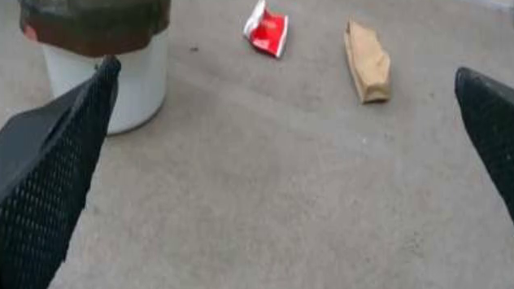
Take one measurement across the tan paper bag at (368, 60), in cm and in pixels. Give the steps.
Actual size ≈ 8.6 cm
Edge pixels: (349, 64), (389, 56)
Size in pixels = √((389 - 349)² + (64 - 56)²) = 41 px
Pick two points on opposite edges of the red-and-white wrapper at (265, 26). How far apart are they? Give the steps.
Actual size ≈ 9.7 cm
Edge pixels: (249, 17), (285, 39)
Size in pixels = √((285 - 249)² + (39 - 17)²) = 42 px
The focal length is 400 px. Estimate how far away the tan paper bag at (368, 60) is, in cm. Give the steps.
Distance = focal length × actual size / size in pixels = 400 × 8.6 / 41 = 83.9 cm
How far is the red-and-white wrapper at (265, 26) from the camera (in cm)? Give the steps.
Distance = focal length × actual size / size in pixels = 400 × 9.7 / 42 = 92.4 cm
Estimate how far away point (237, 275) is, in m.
0.518
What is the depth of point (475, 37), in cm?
113.6
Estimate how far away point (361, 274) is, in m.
0.534
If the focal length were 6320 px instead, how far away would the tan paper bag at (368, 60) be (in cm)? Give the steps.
Distance = focal length × actual size / size in pixels = 6320 × 8.6 / 41 = 1325.7 cm
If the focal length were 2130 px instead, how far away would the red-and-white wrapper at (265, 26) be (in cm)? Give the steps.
Distance = focal length × actual size / size in pixels = 2130 × 9.7 / 42 = 491.9 cm
